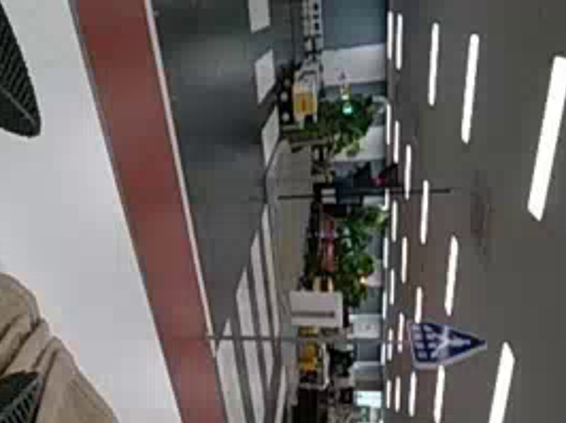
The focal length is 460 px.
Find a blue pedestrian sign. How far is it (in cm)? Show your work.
Pixel: (443, 345)
Edge pixels: (413, 346), (486, 346)
Size in pixels = 486 - 413 = 73 px
Actual size: about 49.2 cm
Distance from the camera = focal length * actual size / size in pixels = 460 * 49.2 / 73 = 310.0 cm
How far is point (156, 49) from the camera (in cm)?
290.3
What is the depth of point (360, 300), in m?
10.913
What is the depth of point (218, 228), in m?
4.193
